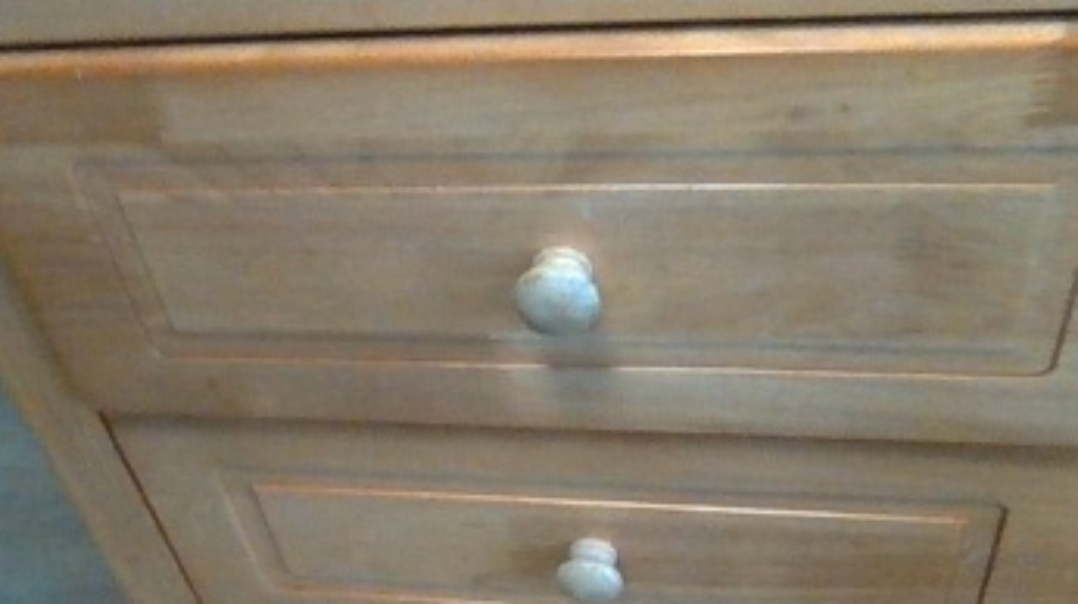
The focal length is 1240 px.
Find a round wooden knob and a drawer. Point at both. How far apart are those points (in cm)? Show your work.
Round wooden knob: at (559, 300), depth: about 36.2 cm
Drawer: at (892, 558), depth: about 46.5 cm
Difference across the image: about 15.6 cm
Depth difference = 46.5 - 36.2 = 10.3 cm
Distance = sqrt(difference across the image^2 + depth difference^2) = sqrt(15.6^2 + 10.3^2) = 18.7 cm
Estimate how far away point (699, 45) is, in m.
0.32
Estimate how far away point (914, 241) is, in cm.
34.7
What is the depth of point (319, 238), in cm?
38.5
